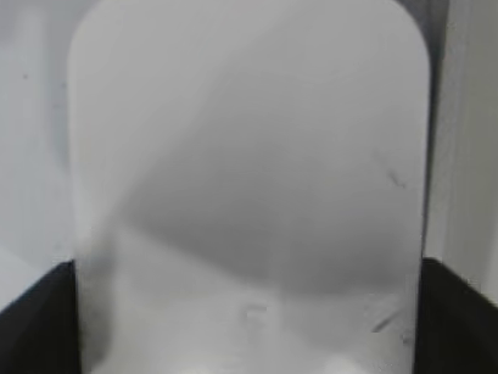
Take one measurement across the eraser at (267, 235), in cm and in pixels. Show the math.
Physical size ≈ 5.9 cm
Opposite edges: (77, 235), (421, 235)
Apparent size = 421 − 77 = 344 px
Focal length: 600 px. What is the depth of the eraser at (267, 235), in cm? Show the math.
Depth = focal length × physical size / apparent size = 600 × 5.9 / 344 = 10.3 cm
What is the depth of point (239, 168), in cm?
10.1
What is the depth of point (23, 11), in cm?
12.3
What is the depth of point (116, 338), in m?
0.10
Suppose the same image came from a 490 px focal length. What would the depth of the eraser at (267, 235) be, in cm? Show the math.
Depth = focal length × physical size / apparent size = 490 × 5.9 / 344 = 8.4 cm
